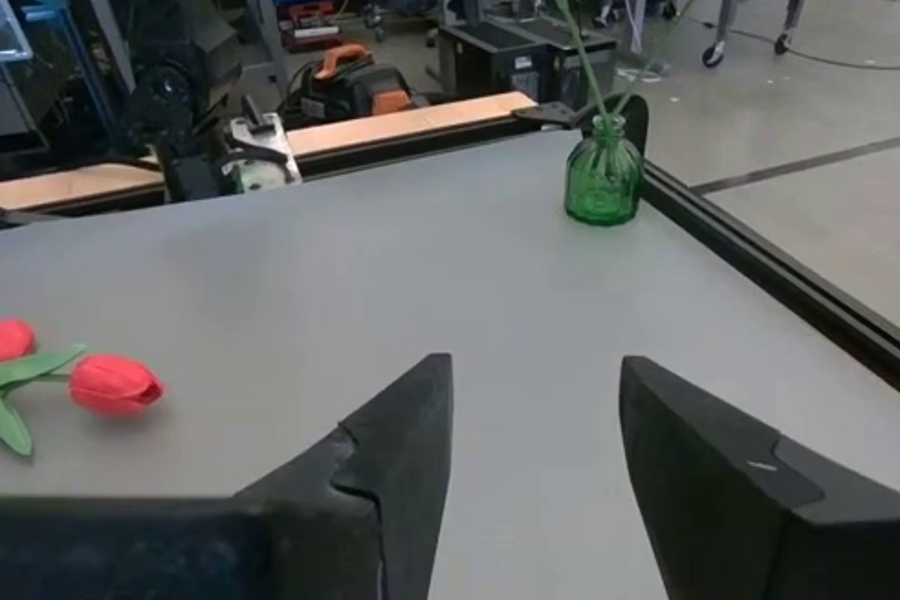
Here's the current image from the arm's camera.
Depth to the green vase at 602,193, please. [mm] About 486 mm.
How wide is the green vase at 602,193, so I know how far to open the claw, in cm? About 6.2 cm.
